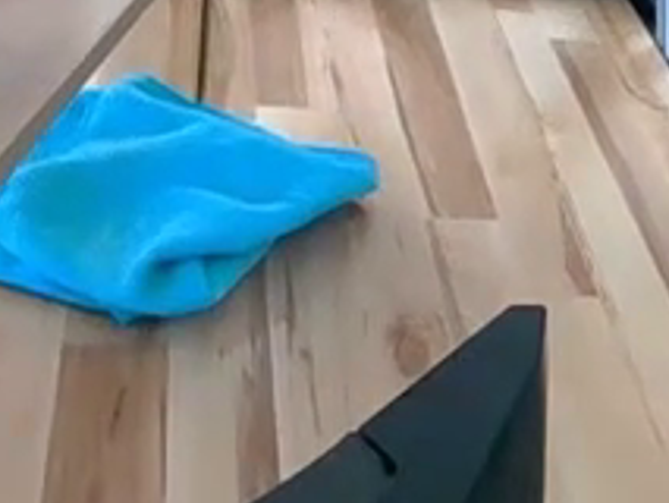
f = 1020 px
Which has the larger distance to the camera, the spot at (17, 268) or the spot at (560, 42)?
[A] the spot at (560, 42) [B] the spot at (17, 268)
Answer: A
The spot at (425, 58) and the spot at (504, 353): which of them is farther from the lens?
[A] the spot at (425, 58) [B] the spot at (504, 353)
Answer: A
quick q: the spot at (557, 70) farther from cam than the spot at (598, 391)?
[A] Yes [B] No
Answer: A
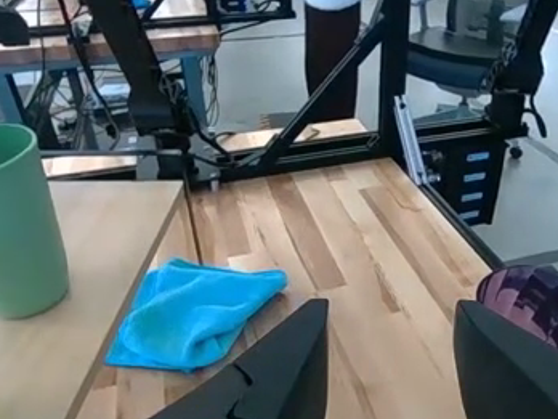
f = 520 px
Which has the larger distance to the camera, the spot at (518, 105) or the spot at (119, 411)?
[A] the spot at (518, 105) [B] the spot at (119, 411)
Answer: A
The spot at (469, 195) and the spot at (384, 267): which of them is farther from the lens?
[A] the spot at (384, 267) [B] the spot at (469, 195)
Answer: B
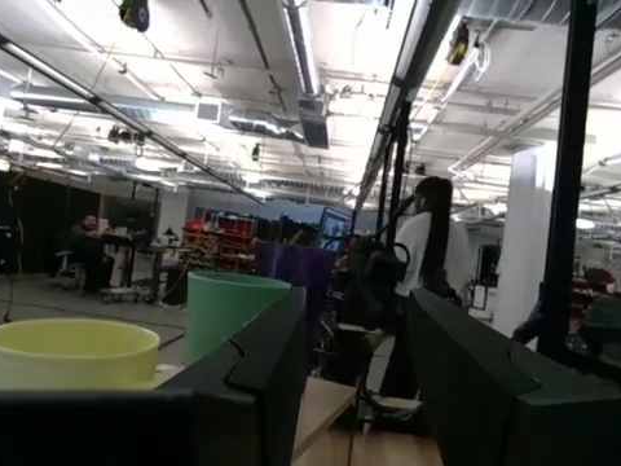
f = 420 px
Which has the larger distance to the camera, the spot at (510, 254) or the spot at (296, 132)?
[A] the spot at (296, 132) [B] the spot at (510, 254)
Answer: A
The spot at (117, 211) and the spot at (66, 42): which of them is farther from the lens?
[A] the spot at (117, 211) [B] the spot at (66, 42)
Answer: A
